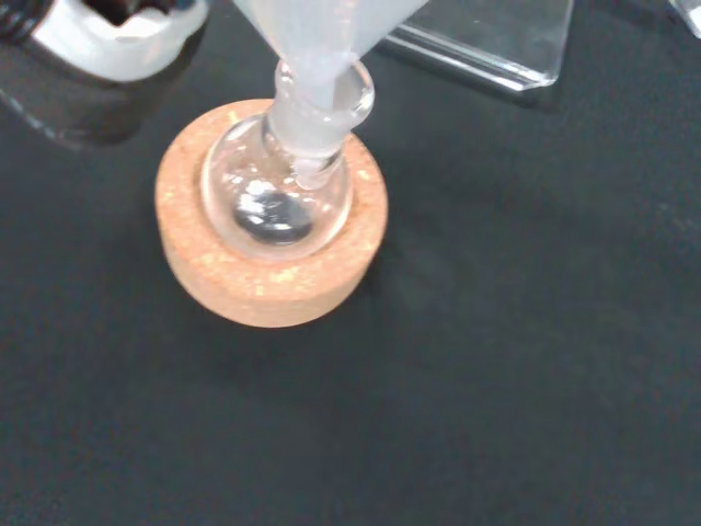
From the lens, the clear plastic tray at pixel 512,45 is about 31.1 cm away.
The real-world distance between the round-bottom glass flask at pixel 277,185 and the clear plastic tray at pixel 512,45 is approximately 16.0 cm.
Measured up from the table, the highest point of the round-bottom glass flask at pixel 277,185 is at 9.1 cm.
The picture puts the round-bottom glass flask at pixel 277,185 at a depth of 20.9 cm.
